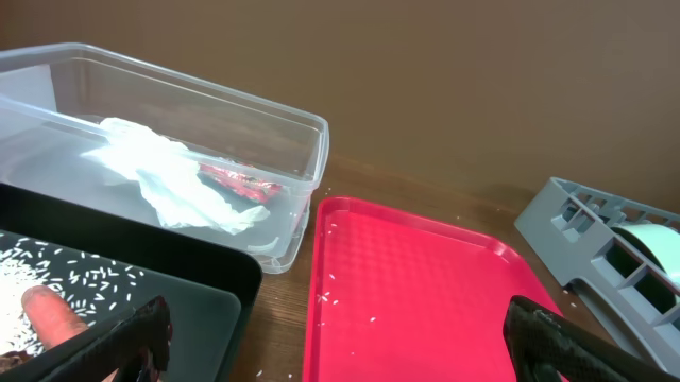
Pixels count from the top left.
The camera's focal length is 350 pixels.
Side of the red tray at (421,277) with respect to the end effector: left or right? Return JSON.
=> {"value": "right"}
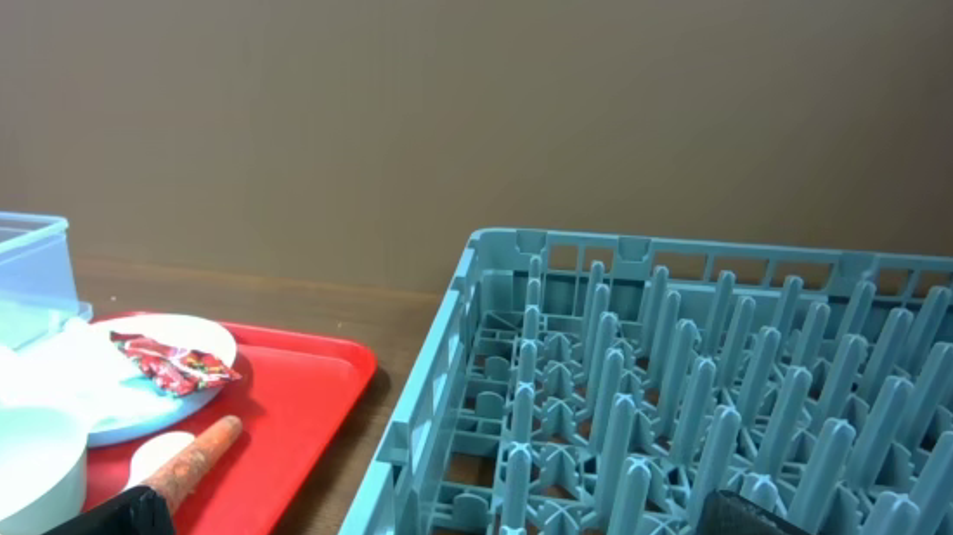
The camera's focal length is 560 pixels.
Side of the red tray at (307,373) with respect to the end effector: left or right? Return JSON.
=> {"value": "left"}
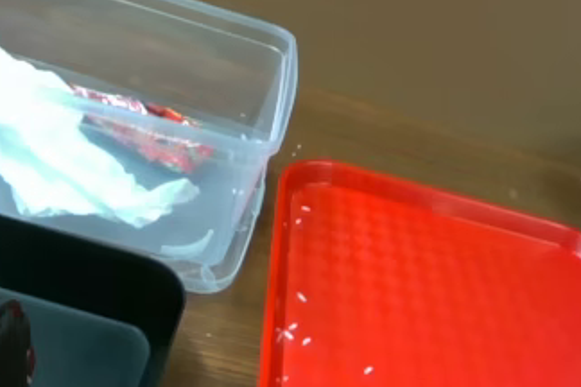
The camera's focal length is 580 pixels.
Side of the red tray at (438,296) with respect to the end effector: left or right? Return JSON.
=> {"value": "right"}
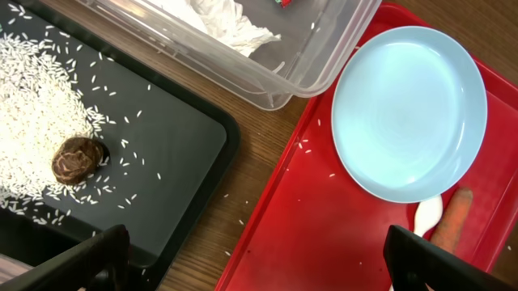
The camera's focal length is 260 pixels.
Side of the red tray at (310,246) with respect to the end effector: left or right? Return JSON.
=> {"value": "right"}
